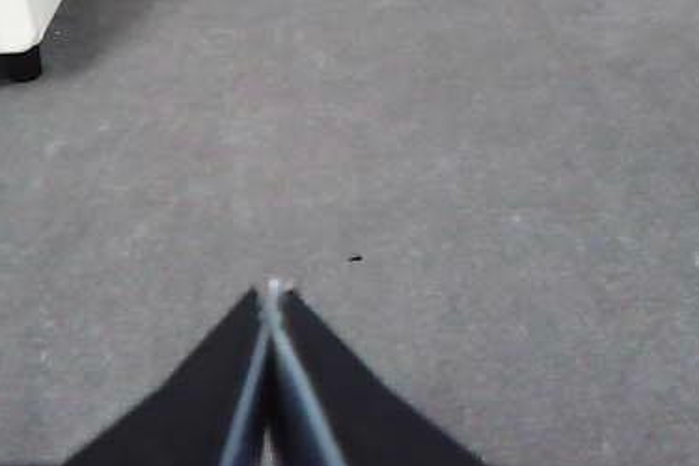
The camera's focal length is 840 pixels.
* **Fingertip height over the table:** 4.6in
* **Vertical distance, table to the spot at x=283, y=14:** 0.0in
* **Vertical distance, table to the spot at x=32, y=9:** 1.8in
